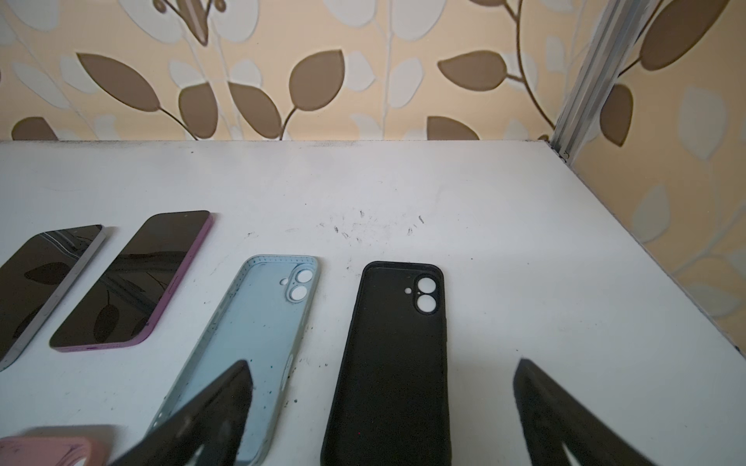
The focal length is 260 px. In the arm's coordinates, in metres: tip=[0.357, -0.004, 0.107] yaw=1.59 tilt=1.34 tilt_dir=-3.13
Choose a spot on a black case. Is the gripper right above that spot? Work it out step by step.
Black case: pixel (395, 363)
Where the gripper would land: (378, 447)
Error right in the picture ≈ 0.012 m
Error up in the picture ≈ 0.045 m
Picture right, in the arm's axes = (cos(yaw), sin(yaw)) = (cos(1.59), sin(1.59)) = (-0.019, 1.000)
Picture up, in the arm's axes = (-sin(yaw), cos(yaw)) = (-1.000, -0.019)
Move = error right × picture right + error up × picture up = 0.012 × (-0.019, 1.000) + 0.045 × (-1.000, -0.019) = (-0.045, 0.011) m
New position = tip + move = (0.357, -0.004) + (-0.045, 0.011) = (0.312, 0.007) m
Length of the move = √((-0.045)² + 0.011²) = 0.046 m
Lined up (within 0.02 m)? 0.046 ≥ 0.02, so no
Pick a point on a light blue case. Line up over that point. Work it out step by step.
Light blue case: pixel (250, 343)
Where the gripper would land: (378, 447)
Error right in the picture ≈ -0.101 m
Error up in the picture ≈ 0.063 m
Picture right, in the arm's axes = (cos(yaw), sin(yaw)) = (cos(1.59), sin(1.59)) = (-0.019, 1.000)
Picture up, in the arm's axes = (-sin(yaw), cos(yaw)) = (-1.000, -0.019)
Move = error right × picture right + error up × picture up = -0.101 × (-0.019, 1.000) + 0.063 × (-1.000, -0.019) = (-0.061, -0.102) m
New position = tip + move = (0.357, -0.004) + (-0.061, -0.102) = (0.296, -0.106) m
Length of the move = √((-0.061)² + (-0.102)²) = 0.119 m
Lined up before the move (within 0.02 m)? 0.119 ≥ 0.02, so no
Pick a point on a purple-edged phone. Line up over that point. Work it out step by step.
Purple-edged phone: pixel (133, 278)
Where the gripper would land: (378, 447)
Error right in the picture ≈ -0.227 m
Error up in the picture ≈ 0.119 m
Picture right, in the arm's axes = (cos(yaw), sin(yaw)) = (cos(1.59), sin(1.59)) = (-0.019, 1.000)
Picture up, in the arm's axes = (-sin(yaw), cos(yaw)) = (-1.000, -0.019)
Move = error right × picture right + error up × picture up = -0.227 × (-0.019, 1.000) + 0.119 × (-1.000, -0.019) = (-0.115, -0.229) m
New position = tip + move = (0.357, -0.004) + (-0.115, -0.229) = (0.242, -0.233) m
Length of the move = √((-0.115)² + (-0.229)²) = 0.256 m
Lined up before the move (within 0.02 m)? 0.256 ≥ 0.02, so no
